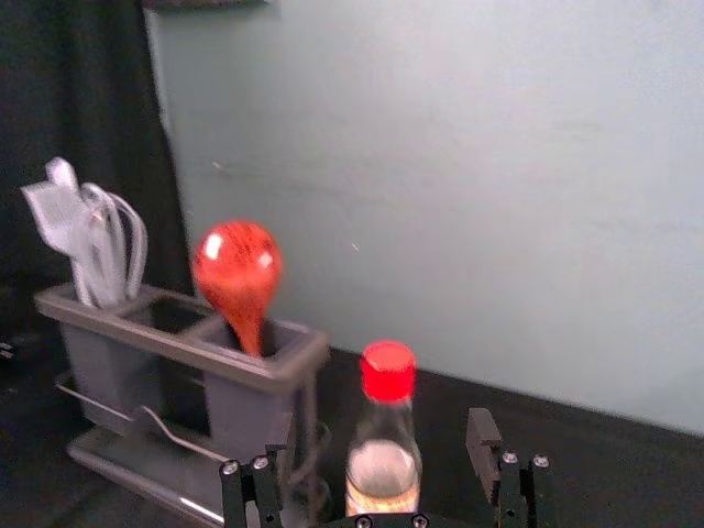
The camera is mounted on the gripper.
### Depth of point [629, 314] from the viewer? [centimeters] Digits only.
70.8

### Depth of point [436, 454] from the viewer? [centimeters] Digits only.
41.3

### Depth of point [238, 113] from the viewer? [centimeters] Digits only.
87.1

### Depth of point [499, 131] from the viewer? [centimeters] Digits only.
69.7

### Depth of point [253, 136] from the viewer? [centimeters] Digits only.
87.5

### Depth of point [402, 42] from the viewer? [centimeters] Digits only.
71.0

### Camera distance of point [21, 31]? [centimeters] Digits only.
72.5

